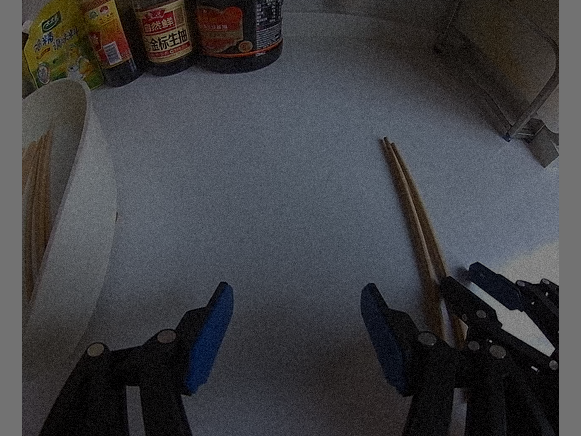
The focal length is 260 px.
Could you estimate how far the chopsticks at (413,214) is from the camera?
From where the picture was taken, the chopsticks at (413,214) are about 18.7 cm away.
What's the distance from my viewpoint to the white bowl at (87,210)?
The distance between the camera and the white bowl at (87,210) comes out to 11.7 cm.
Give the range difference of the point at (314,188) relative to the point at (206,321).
Relative to the point at (206,321), the point at (314,188) is further back by 10.9 cm.
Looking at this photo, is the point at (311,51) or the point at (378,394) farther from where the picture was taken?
Depth comparison of the point at (311,51) and the point at (378,394): the farther is the point at (311,51).
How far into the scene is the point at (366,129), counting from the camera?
In camera coordinates, the point at (366,129) has a depth of 22.8 cm.
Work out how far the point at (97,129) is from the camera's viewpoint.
The distance from the camera to the point at (97,129) is 13.9 cm.
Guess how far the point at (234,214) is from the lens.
The z-distance from the camera to the point at (234,214) is 18.4 cm.
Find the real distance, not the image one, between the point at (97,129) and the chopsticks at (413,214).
The straight-line distance between the point at (97,129) and the chopsticks at (413,214) is 25.0 cm.
